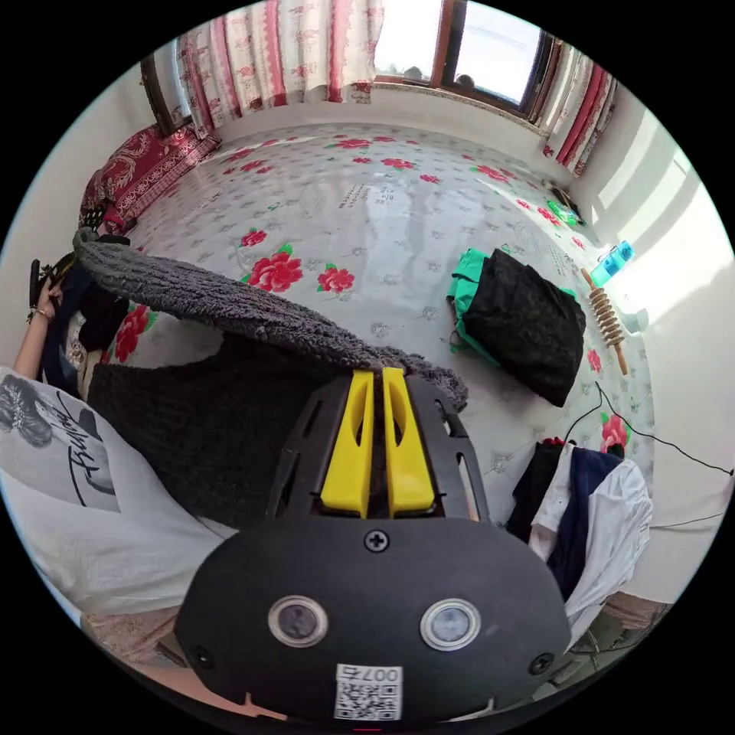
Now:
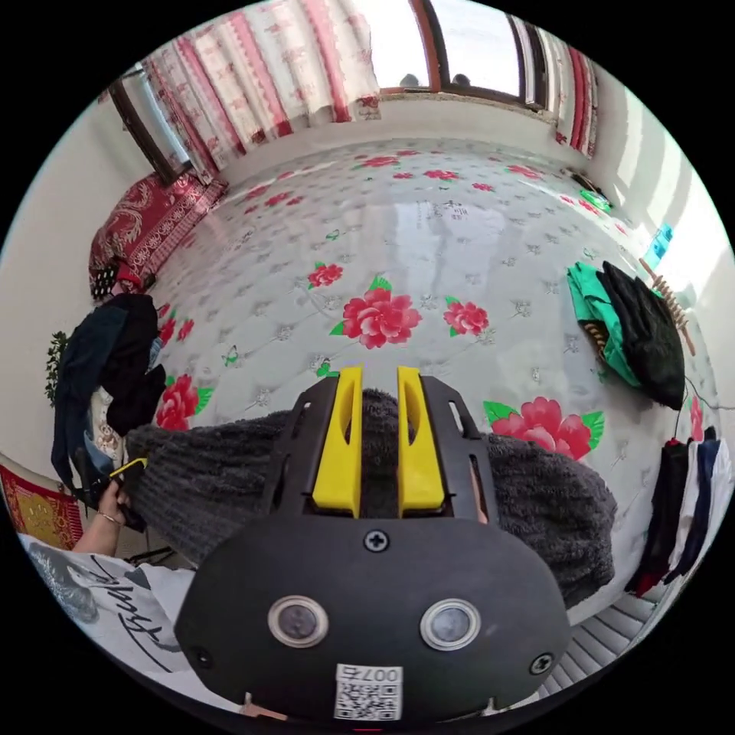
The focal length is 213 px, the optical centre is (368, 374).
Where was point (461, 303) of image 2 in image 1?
[337, 269]
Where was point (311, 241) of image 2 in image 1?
[258, 209]
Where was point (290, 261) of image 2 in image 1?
[236, 224]
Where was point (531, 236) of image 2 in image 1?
[445, 225]
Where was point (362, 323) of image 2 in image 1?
[261, 276]
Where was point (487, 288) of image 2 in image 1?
[366, 260]
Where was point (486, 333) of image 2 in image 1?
[346, 293]
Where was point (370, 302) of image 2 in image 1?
[273, 262]
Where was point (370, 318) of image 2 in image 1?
[268, 274]
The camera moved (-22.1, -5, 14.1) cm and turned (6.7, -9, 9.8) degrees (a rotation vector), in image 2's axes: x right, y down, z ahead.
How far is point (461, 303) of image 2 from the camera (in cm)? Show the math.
Match in image 1: (337, 269)
Lens distortion: too large to triangulate
Depth by eye: about 39.0 cm
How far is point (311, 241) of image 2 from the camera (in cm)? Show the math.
Match in image 1: (258, 209)
Lens distortion: too large to triangulate
Depth by eye: about 56.2 cm
